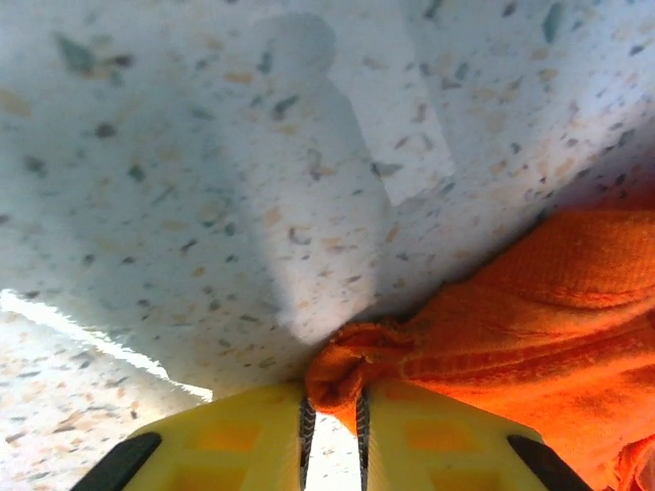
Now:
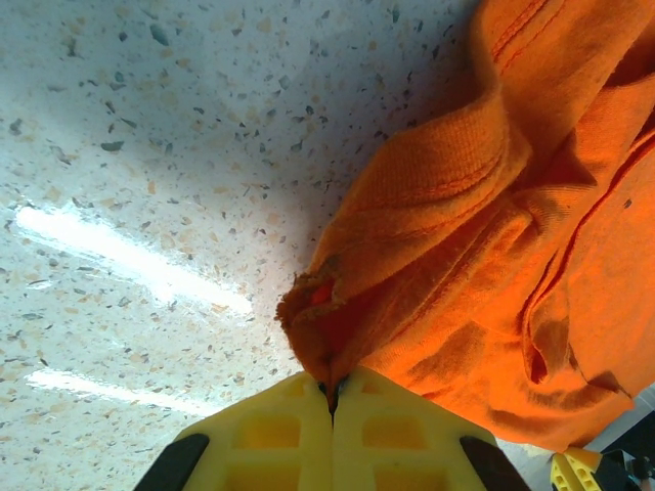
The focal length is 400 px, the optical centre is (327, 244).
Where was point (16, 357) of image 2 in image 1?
[103, 404]
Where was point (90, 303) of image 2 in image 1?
[227, 357]
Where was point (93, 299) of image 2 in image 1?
[233, 353]
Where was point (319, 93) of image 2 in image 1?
[645, 161]
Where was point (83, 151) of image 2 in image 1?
[343, 166]
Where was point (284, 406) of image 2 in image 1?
on the gripper
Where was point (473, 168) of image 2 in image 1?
moved
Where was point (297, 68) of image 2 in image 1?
[652, 122]
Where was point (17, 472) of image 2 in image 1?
out of view
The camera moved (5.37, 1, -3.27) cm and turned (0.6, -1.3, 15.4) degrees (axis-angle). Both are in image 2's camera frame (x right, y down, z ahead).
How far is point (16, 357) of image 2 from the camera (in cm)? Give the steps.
In image 1: (103, 404)
Lens distortion: small
Corrected for the turn = (103, 404) rotated by (-0.6, 1.3, -15.4) degrees = (164, 459)
Shift in x = 164 - 16 = 148 px
Pixels from centre = 164 - 327 = -163 px
Depth = (focal length · move right - pixels from centre · move ahead) / shift = (400 · 5.37 - (-163) · (-3.27)) / 148 = (2148 - 533.01) / 148 = 1614.99 / 148 = 10.9 cm
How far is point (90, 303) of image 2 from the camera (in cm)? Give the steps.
In image 1: (227, 357)
Lens distortion: small
Corrected for the turn = (227, 357) rotated by (-0.6, 1.3, -15.4) degrees = (270, 382)
Shift in x = 270 - 90 = 180 px
Pixels from centre = 270 - 327 = -57 px
Depth = (focal length · move right - pixels from centre · move ahead) / shift = (400 · 5.37 - (-57) · (-3.27)) / 180 = (2148 - 186.39) / 180 = 1961.61 / 180 = 10.9 cm
